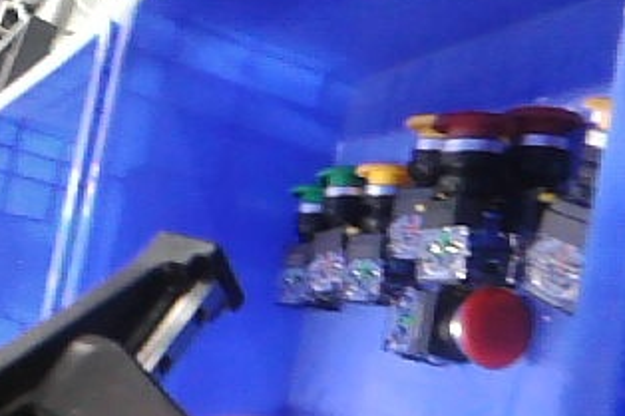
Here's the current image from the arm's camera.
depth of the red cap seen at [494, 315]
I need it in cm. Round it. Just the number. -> 45
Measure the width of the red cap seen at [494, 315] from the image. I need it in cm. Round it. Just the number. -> 3
